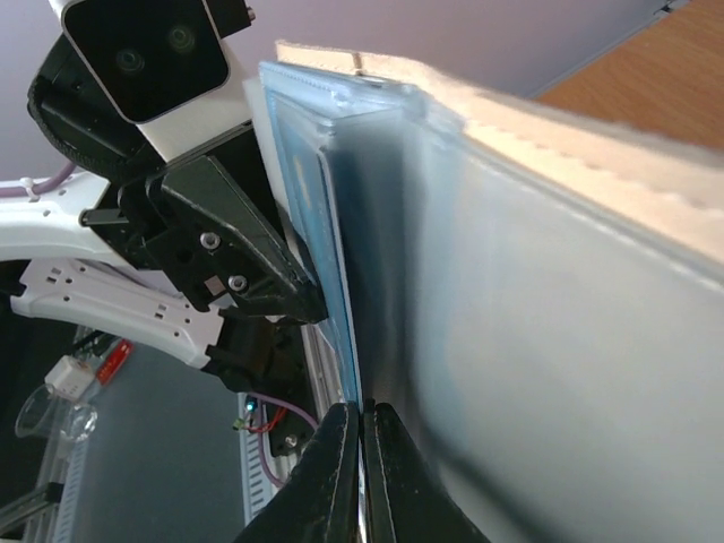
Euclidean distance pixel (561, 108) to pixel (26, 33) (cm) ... 70
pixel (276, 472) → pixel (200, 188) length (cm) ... 48
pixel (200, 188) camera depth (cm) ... 15
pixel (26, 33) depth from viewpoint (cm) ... 53
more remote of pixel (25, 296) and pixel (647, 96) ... pixel (647, 96)
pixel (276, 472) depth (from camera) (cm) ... 54
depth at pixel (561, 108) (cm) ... 63
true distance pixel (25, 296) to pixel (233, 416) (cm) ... 32
